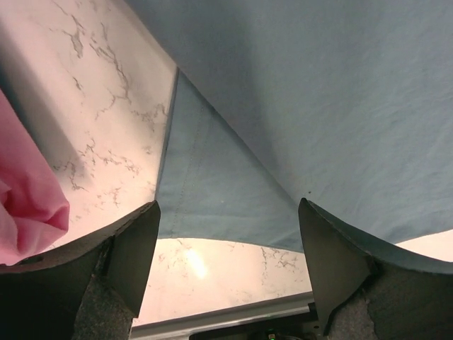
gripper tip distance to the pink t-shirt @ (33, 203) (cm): 10.9
